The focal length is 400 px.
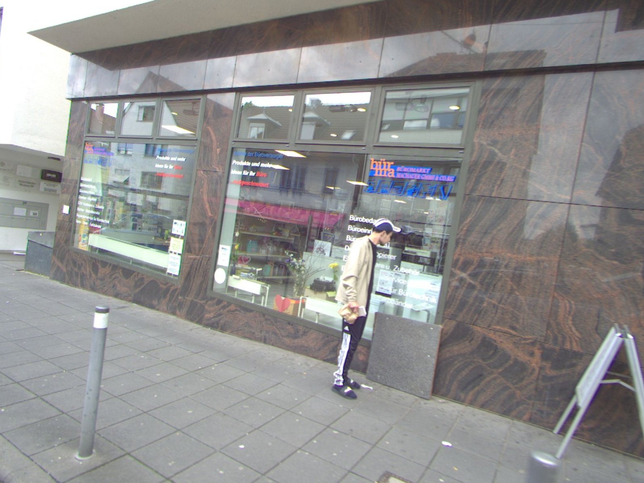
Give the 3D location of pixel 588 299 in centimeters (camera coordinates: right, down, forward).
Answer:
(225, 47, 337)

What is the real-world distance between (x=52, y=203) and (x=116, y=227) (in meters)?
6.31

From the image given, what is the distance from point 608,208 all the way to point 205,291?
15.9 feet

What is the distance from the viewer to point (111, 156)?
7.21m

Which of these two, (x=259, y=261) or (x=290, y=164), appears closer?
(x=259, y=261)

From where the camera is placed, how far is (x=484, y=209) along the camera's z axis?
3831mm

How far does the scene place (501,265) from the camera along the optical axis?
371 centimetres

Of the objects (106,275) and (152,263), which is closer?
(152,263)

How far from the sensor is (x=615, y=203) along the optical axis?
332cm

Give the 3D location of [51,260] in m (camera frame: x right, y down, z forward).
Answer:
(-5.68, 0.39, 8.28)

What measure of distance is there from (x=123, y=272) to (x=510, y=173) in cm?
611

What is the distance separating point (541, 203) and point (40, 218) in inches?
545

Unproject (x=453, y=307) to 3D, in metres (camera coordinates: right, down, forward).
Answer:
(1.30, 0.63, 3.96)

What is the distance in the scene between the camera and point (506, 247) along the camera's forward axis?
3723 millimetres

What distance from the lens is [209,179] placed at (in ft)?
19.1

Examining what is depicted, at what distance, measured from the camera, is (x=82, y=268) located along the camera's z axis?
7.40 m

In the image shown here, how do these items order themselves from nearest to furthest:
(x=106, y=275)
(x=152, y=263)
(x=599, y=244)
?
(x=599, y=244) < (x=152, y=263) < (x=106, y=275)

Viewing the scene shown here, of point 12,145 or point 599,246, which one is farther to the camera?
point 12,145

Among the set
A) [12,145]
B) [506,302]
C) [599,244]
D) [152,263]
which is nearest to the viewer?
[599,244]

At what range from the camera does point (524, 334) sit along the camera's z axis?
11.8 feet

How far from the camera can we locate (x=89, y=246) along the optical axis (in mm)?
7668

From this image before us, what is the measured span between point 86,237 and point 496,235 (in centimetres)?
738

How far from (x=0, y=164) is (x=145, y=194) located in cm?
597
